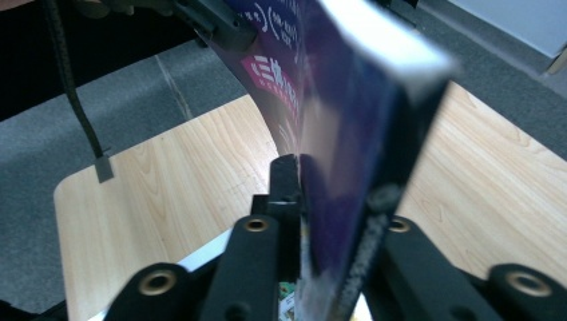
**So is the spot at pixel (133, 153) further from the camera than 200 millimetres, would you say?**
yes

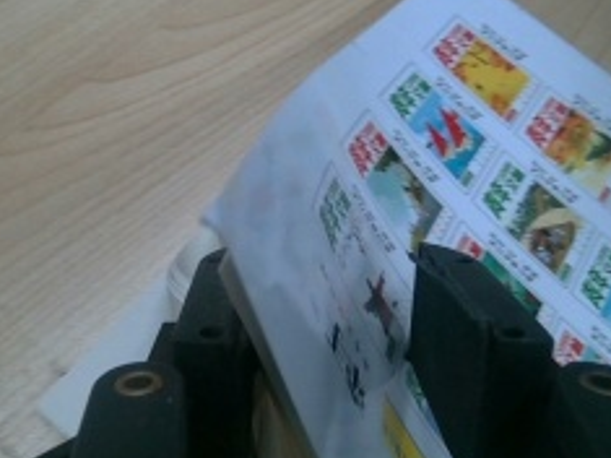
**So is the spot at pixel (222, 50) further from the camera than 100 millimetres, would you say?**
yes

